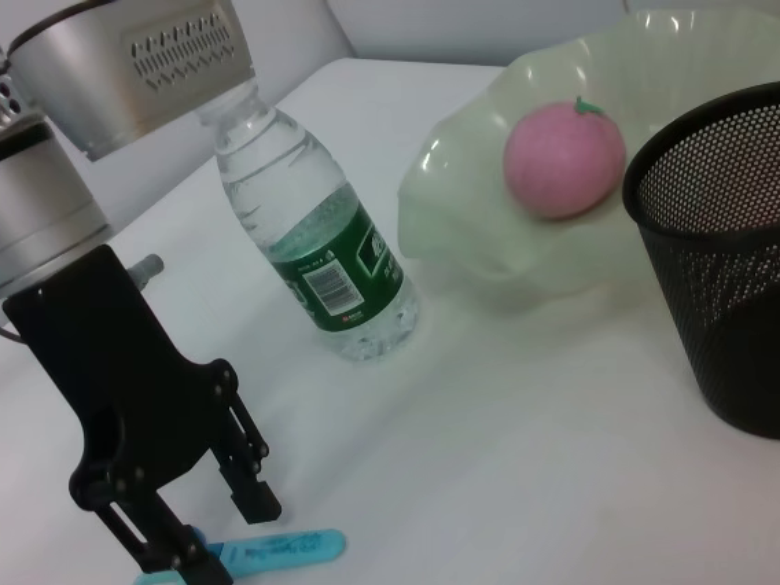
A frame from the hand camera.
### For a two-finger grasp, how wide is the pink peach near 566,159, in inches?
It's about 2.6 inches across.

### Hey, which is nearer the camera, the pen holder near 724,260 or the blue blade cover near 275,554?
The nearer one is the pen holder.

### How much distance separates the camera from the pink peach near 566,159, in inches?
Depth: 17.4 inches.

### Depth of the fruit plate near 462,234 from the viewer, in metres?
Approximately 0.477 metres.

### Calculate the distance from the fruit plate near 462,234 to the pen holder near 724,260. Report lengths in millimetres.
Approximately 224 millimetres.

